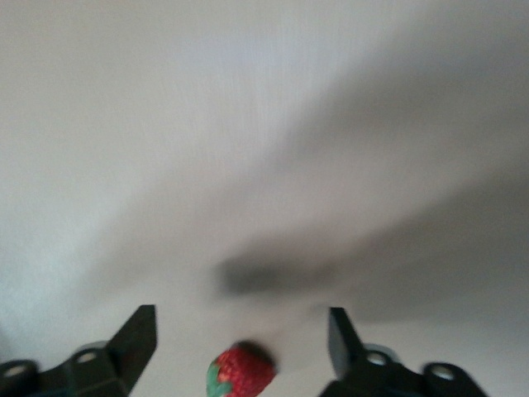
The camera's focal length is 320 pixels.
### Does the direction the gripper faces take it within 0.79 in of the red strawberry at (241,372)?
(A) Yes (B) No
B

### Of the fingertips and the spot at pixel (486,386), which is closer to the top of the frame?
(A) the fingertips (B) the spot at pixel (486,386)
A

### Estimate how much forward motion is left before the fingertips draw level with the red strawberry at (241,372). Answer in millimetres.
15 mm

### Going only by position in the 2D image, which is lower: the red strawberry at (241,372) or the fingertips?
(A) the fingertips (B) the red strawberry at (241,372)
B

